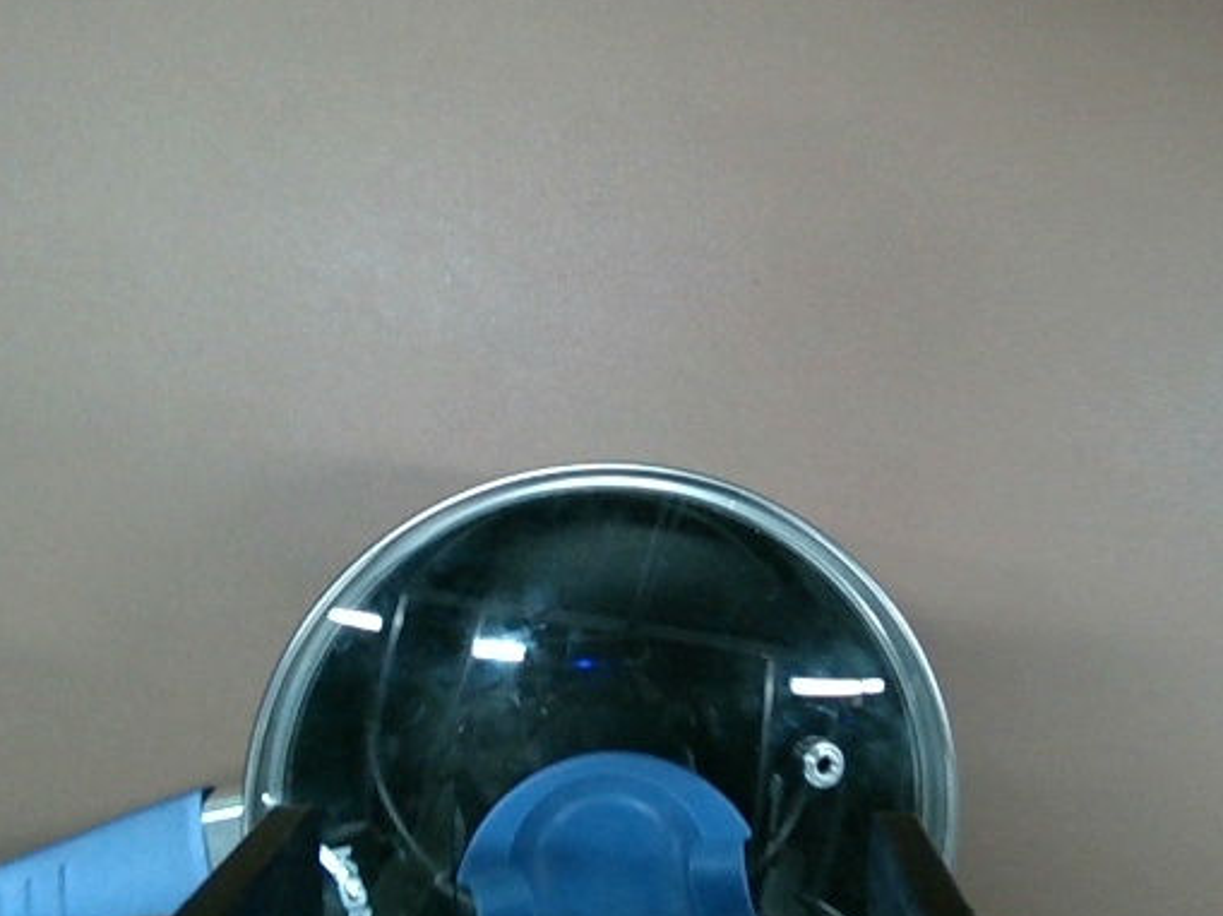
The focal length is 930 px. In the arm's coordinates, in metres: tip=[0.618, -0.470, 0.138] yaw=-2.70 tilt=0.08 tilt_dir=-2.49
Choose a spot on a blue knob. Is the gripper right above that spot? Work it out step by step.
Blue knob: at (611, 897)
Spot straight below the gripper: (596, 799)
Offset right in the picture ≈ 0.003 m
Offset up in the picture ≈ -0.019 m
Picture right, in the arm's axes = (cos(yaw), sin(yaw)) = (cos(-2.70), sin(-2.70)) = (-0.904, -0.427)
Picture up, in the arm's axes = (-sin(yaw), cos(yaw)) = (0.427, -0.904)
Move = offset right × picture right + offset up × picture up = 0.003 × (-0.904, -0.427) + (-0.019) × (0.427, -0.904) = (-0.011, 0.016) m
Target = tip + move = (0.618, -0.470) + (-0.011, 0.016) = (0.607, -0.454) m
Distance to move = √((-0.011)² + 0.016²) = 0.019 m
Lined up (within 0.02 m)? 0.019 < 0.02, so yes
